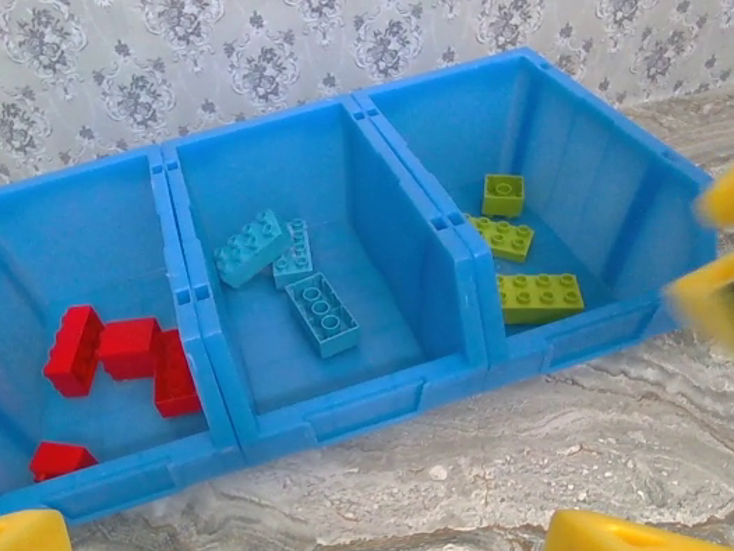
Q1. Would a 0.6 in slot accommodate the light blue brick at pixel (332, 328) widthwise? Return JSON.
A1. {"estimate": false}

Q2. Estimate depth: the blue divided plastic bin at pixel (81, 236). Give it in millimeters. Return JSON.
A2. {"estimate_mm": 436}

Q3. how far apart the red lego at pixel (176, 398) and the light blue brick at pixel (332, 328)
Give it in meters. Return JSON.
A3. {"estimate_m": 0.119}

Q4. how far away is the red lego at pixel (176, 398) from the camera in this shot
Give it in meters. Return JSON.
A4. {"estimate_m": 0.375}

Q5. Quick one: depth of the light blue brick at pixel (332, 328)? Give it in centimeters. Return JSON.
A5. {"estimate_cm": 39.1}

